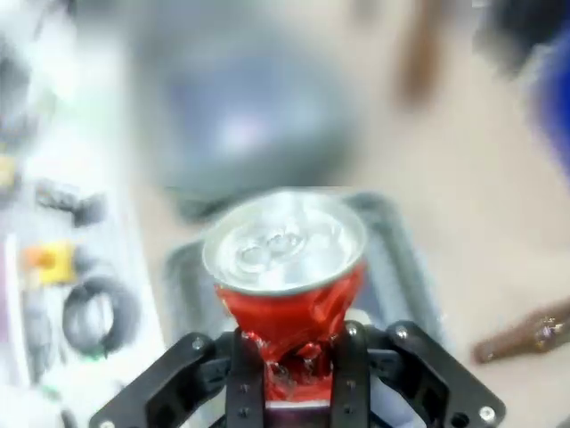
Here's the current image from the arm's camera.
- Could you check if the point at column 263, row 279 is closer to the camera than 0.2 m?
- yep
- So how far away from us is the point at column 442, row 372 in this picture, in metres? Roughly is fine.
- roughly 0.08 m
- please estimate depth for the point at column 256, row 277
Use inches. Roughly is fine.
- roughly 4 in
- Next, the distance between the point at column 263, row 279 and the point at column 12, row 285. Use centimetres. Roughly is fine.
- roughly 67 cm
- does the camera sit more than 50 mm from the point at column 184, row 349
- yep
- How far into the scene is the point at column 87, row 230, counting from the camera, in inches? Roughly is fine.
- roughly 22 in
